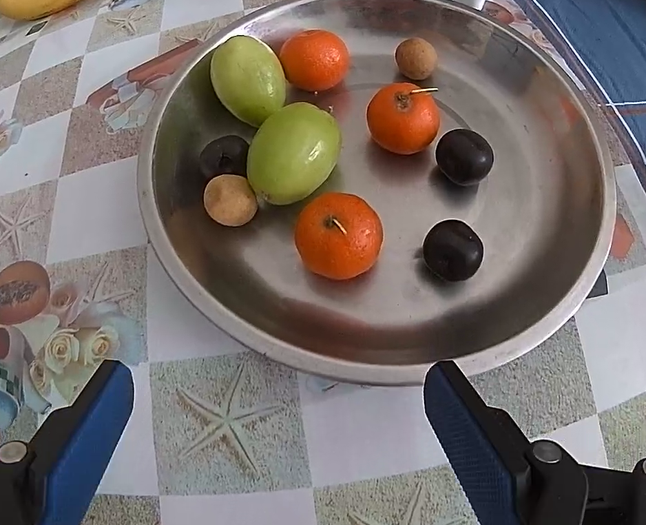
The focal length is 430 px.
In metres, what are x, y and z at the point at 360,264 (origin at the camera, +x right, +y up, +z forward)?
(0.015, -0.001, 0.171)

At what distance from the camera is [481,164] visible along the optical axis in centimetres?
18.8

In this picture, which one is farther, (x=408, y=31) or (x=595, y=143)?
(x=408, y=31)

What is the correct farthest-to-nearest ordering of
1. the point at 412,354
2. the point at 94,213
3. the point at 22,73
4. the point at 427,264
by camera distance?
the point at 22,73
the point at 94,213
the point at 427,264
the point at 412,354

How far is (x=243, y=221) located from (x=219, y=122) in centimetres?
7.1

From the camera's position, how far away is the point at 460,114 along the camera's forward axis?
0.23 m

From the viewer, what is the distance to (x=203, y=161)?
199mm

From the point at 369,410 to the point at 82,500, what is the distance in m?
0.12

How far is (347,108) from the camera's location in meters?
0.23

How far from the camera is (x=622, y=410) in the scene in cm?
15.6

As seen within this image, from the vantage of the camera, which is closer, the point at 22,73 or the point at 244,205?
the point at 244,205

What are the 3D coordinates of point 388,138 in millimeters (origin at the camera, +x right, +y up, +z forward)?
(33, 60, 198)

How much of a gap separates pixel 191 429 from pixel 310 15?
0.797 feet

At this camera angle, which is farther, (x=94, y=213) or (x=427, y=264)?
(x=94, y=213)

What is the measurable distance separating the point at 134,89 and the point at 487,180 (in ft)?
0.75

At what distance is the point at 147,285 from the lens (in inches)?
7.59

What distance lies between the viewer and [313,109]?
187 millimetres

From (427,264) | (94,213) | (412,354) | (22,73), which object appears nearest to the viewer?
(412,354)

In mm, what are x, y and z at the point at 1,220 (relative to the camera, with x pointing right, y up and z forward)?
(-209, 27, 216)

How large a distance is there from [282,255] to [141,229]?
7.8cm

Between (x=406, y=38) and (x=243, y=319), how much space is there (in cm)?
20.5

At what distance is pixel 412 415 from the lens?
0.17 meters

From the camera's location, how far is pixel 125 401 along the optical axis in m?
0.10
